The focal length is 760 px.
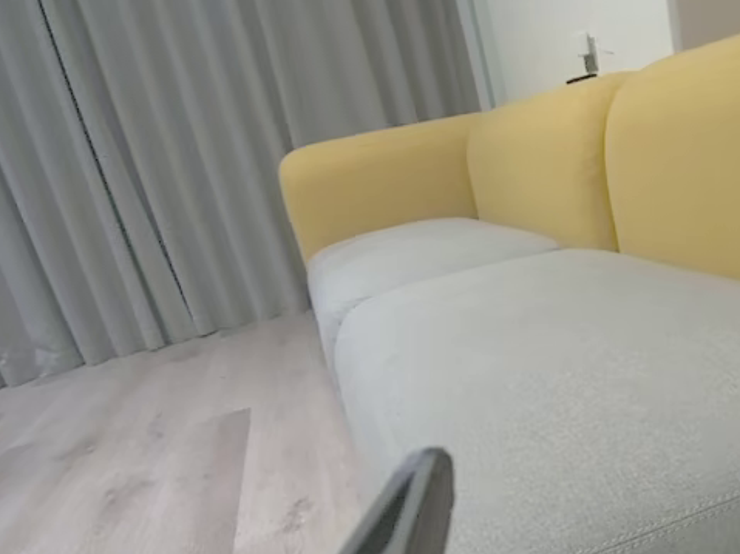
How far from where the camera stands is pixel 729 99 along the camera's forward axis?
1.036 m

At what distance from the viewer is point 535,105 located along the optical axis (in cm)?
198.9

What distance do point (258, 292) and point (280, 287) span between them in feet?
0.304

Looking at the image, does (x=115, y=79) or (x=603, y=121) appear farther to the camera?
(x=115, y=79)

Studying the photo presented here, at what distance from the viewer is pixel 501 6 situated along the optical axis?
2951 millimetres

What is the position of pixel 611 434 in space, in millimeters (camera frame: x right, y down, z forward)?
(184, 121, 565)

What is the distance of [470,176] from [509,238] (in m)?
0.873

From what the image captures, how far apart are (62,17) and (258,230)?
1.014m

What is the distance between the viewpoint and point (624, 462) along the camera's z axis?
52.3 cm

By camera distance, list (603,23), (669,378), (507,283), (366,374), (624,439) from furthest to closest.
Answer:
1. (603,23)
2. (507,283)
3. (366,374)
4. (669,378)
5. (624,439)

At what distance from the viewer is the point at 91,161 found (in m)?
3.516

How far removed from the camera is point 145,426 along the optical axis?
2379mm

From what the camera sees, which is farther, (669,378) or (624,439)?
(669,378)

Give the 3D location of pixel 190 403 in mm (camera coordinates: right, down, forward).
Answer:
(-526, 393, 2499)

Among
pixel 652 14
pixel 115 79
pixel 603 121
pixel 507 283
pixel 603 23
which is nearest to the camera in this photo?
pixel 507 283

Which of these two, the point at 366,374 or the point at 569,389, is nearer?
the point at 569,389

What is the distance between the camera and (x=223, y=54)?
11.563 feet

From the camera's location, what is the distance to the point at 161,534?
156.9 centimetres

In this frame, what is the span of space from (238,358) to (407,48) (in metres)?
1.578

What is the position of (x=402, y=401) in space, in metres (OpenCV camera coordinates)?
(0.033, 0.135, 0.841)

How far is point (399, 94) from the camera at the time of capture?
3617mm

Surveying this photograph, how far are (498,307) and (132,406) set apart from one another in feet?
6.159

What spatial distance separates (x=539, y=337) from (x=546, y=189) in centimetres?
107.7
